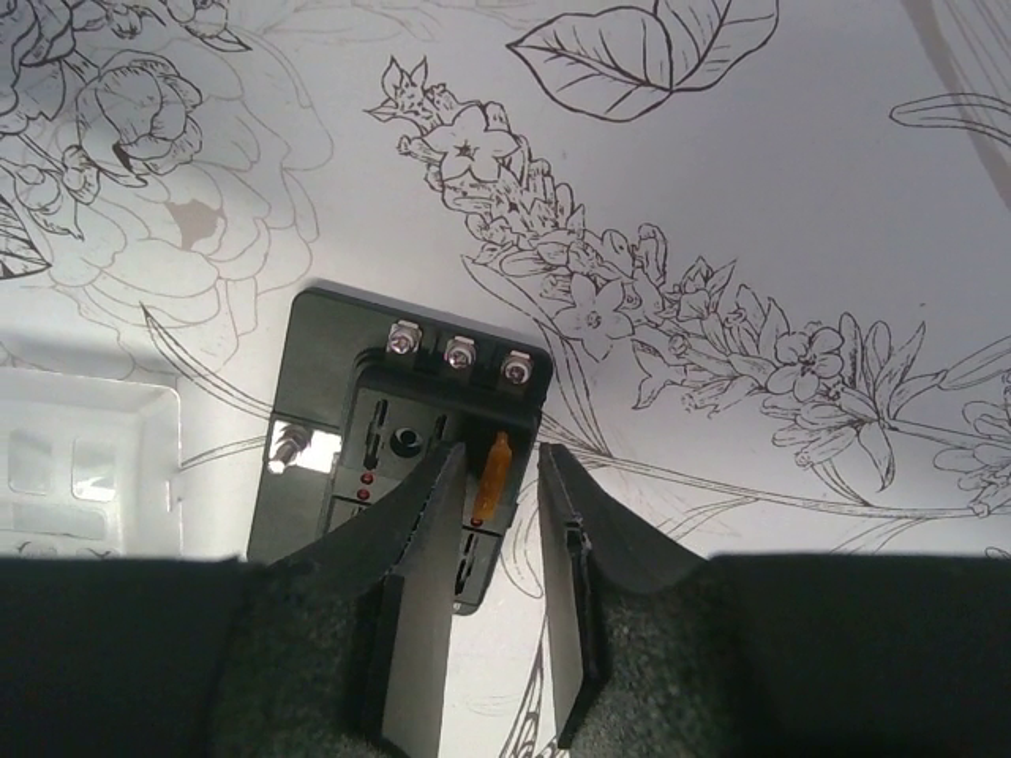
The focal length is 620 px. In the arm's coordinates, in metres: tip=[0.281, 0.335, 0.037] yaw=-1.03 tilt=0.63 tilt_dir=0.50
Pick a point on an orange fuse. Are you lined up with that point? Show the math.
Orange fuse: pixel (493, 476)
Spot straight below the gripper: (487, 445)
Gap right in the picture ≈ 0.002 m
Gap up in the picture ≈ -0.008 m
Picture right, in the arm's axes = (cos(yaw), sin(yaw)) = (cos(-1.03), sin(-1.03)) = (0.515, -0.857)
Picture up, in the arm's axes = (-sin(yaw), cos(yaw)) = (0.857, 0.515)
Move = gap right × picture right + gap up × picture up = 0.002 × (0.515, -0.857) + (-0.008) × (0.857, 0.515) = (-0.006, -0.006) m
New position = tip + move = (0.281, 0.335) + (-0.006, -0.006) = (0.275, 0.329) m
Distance to move = √((-0.006)² + (-0.006)²) = 0.008 m
Lined up (within 0.02 m)? 0.008 < 0.02, so yes
